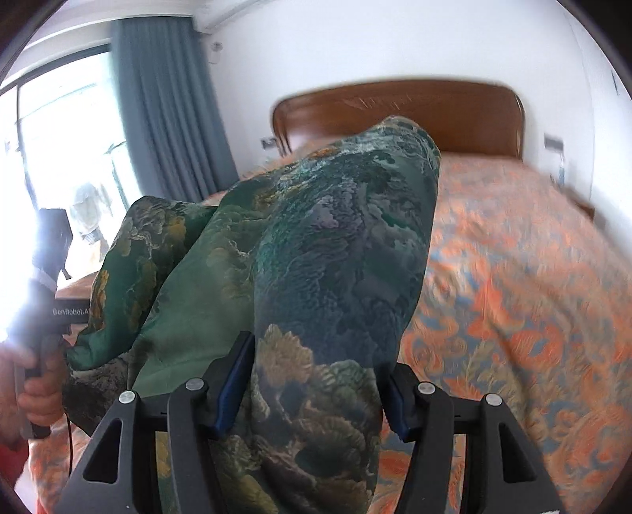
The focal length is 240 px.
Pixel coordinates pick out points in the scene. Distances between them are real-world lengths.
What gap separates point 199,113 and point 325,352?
2294mm

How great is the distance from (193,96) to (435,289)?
2283 mm

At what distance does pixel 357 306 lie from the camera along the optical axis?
86 mm

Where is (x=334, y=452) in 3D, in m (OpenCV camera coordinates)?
(0.008, 0.064, 0.070)

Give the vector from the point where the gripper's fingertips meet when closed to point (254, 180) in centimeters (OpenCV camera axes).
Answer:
(-4.1, -10.2, 2.9)

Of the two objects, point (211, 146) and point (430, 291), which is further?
point (211, 146)

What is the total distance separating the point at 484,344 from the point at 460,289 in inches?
4.01

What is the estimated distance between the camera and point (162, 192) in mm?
1528

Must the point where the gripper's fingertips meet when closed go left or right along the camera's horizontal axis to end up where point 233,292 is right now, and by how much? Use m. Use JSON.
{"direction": "left", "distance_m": 0.041}

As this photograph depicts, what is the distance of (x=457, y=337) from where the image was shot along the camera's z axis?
0.249 meters

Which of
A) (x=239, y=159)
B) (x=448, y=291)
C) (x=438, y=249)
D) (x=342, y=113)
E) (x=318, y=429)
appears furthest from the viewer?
(x=239, y=159)

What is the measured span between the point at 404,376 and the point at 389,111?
1.565 metres

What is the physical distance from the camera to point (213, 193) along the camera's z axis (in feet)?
6.293

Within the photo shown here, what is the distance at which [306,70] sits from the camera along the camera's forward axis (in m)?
1.272

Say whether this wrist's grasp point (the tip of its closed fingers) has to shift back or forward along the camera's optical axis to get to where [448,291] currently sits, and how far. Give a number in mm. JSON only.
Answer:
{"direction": "forward", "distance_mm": 180}

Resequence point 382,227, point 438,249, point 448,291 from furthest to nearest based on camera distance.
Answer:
point 438,249 → point 448,291 → point 382,227

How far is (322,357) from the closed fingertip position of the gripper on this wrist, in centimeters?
5.0

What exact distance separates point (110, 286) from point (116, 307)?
0.018 meters

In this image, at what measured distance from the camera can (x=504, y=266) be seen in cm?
31.5

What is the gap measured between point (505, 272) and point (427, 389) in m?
0.357

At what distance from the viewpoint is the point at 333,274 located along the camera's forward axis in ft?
0.292

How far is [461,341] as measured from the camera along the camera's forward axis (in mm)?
242

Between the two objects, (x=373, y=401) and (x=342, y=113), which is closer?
(x=373, y=401)

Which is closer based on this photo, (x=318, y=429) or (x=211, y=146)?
(x=318, y=429)

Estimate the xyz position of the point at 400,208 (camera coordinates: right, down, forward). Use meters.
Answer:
(0.042, -0.030, 0.106)

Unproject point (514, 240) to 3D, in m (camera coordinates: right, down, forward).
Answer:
(0.436, -0.072, 0.387)

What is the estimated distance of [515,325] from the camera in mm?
224
